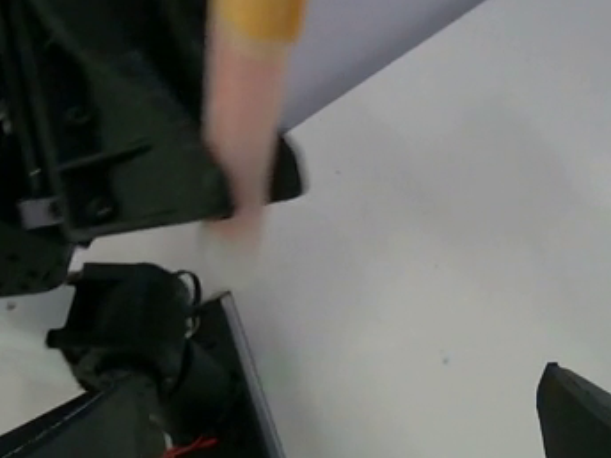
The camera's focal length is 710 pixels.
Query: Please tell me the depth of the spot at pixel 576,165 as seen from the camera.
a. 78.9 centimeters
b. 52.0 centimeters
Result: b
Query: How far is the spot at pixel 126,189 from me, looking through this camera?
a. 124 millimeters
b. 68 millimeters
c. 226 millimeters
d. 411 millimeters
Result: c
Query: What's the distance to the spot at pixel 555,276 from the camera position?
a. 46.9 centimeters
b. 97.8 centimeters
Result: a
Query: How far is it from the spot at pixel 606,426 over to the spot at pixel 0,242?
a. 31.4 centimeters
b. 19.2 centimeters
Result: a
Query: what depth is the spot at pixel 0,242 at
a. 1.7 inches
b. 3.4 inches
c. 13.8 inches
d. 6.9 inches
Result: c
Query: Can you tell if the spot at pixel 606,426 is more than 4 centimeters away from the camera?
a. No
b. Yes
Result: b
